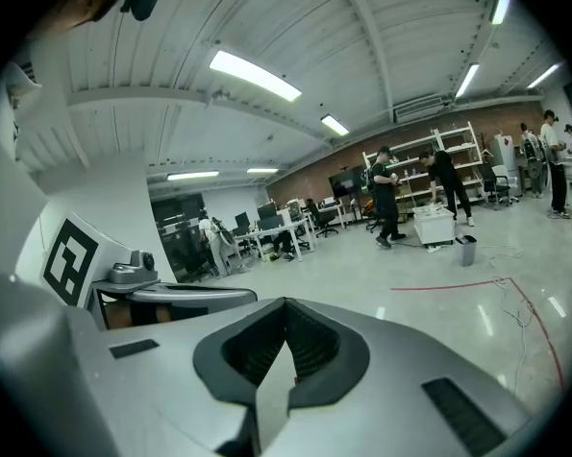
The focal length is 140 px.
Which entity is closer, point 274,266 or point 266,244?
point 274,266

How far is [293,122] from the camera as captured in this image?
267.9 cm

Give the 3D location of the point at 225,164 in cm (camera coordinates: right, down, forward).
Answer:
(-161.6, -171.0, 354.5)

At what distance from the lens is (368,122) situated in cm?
308.0

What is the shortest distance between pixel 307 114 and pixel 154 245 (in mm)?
3621

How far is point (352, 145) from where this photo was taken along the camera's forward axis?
12.877 ft

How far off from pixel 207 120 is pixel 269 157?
2564 mm

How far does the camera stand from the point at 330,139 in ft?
13.110

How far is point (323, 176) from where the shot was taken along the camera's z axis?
481.7 centimetres

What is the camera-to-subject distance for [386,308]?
0.970 m

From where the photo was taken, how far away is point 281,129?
282.7 cm

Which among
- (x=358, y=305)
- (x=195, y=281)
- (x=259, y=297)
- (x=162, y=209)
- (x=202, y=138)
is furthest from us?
(x=162, y=209)

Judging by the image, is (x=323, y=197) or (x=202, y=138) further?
(x=323, y=197)

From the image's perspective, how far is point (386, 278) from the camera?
133.7 centimetres

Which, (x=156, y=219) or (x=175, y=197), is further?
(x=175, y=197)

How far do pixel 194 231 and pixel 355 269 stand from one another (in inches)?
188.06

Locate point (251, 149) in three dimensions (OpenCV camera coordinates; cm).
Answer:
(-87.7, -201.1, 337.3)

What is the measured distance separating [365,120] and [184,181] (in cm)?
525.7

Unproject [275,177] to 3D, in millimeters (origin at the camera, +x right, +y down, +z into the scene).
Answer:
(-424, -2061, 5624)

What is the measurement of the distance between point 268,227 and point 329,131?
9.939 feet

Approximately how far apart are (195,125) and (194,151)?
0.811 metres

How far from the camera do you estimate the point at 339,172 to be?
4412 mm

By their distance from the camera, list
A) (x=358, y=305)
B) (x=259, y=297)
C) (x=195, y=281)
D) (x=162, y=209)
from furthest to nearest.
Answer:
(x=162, y=209)
(x=195, y=281)
(x=259, y=297)
(x=358, y=305)
